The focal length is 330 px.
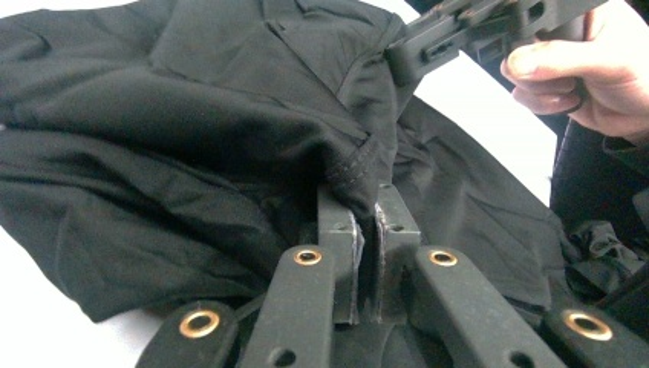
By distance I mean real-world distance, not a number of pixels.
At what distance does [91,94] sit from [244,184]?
47 mm

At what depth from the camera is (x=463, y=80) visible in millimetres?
319

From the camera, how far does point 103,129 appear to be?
88 millimetres

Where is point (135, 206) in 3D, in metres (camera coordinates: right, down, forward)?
(-0.051, 0.006, 0.089)

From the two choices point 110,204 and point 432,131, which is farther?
point 432,131

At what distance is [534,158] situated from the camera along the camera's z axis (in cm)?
30.0

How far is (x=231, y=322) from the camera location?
5.7 cm

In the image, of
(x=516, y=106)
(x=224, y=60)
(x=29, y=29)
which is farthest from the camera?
(x=516, y=106)

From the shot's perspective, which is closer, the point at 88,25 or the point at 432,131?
the point at 88,25

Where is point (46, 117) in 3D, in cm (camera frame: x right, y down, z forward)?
(-7.3, -1.7, 8.6)

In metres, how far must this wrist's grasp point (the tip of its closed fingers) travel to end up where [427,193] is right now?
0.09

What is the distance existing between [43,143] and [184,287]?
0.05 meters

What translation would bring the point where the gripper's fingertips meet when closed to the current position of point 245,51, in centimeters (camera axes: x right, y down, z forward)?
(-4.8, -7.1, 4.6)

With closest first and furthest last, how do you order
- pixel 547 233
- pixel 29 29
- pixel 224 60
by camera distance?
pixel 29 29 → pixel 224 60 → pixel 547 233

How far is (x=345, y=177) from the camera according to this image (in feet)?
0.31

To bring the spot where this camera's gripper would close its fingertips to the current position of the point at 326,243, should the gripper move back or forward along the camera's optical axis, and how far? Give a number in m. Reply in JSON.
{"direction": "back", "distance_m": 0.032}

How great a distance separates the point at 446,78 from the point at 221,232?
0.27 m

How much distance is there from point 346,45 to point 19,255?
0.16m

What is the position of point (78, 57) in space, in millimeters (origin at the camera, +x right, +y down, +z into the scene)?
(-80, -41, 107)

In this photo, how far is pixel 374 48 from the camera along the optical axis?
18.8cm

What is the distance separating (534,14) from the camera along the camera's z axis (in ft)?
0.57

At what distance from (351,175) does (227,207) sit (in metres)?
0.04

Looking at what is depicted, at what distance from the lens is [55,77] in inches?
3.59

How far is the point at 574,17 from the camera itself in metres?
0.17

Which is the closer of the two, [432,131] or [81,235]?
[81,235]

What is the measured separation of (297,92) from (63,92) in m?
0.08

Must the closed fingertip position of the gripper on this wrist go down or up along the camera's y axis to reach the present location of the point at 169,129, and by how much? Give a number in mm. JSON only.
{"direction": "up", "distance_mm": 22}
